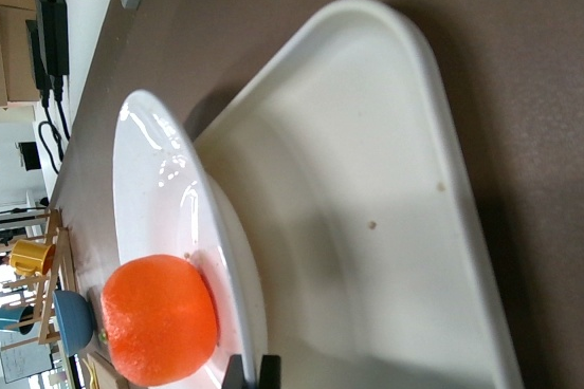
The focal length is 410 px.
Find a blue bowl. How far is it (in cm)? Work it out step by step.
Pixel: (72, 309)
Edges: (69, 290), (82, 348)
Apparent size = √((82 − 69)² + (348 − 290)²) = 59 px
True size ≈ 11.7 cm
Distance = focal length × true size / apparent size = 410 × 11.7 / 59 = 81.3 cm
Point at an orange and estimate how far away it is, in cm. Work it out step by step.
Pixel: (159, 317)
Edges: (146, 257), (173, 380)
Apparent size = √((173 − 146)² + (380 − 257)²) = 126 px
True size ≈ 6.3 cm
Distance = focal length × true size / apparent size = 410 × 6.3 / 126 = 20.5 cm
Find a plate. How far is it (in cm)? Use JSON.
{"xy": [333, 155], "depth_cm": 15.6}
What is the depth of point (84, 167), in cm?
62.0
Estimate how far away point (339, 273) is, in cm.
16.5
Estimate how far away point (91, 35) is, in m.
0.449
